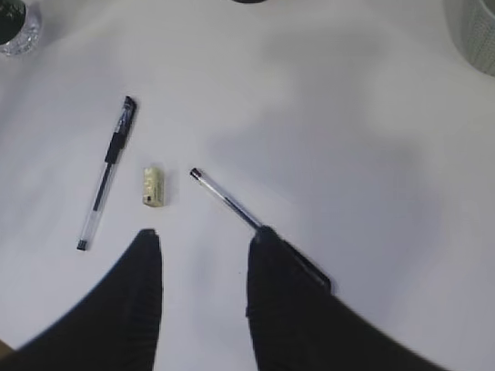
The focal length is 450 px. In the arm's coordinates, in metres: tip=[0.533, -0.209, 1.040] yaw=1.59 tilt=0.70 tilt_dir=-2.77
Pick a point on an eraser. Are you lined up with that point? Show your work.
Eraser: at (154, 186)
Spot straight below the gripper: (284, 244)
Offset right in the picture ≈ -0.108 m
Offset up in the picture ≈ 0.050 m
Picture right, in the arm's axes = (cos(yaw), sin(yaw)) = (cos(1.59), sin(1.59)) = (-0.019, 1.000)
Picture up, in the arm's axes = (-sin(yaw), cos(yaw)) = (-1.000, -0.019)
Move = offset right × picture right + offset up × picture up = -0.108 × (-0.019, 1.000) + 0.050 × (-1.000, -0.019) = (-0.048, -0.109) m
Target = tip + move = (0.533, -0.209) + (-0.048, -0.109) = (0.485, -0.318) m
Length of the move = √((-0.048)² + (-0.109)²) = 0.119 m
Lined up (within 0.02 m)? 0.119 ≥ 0.02, so no
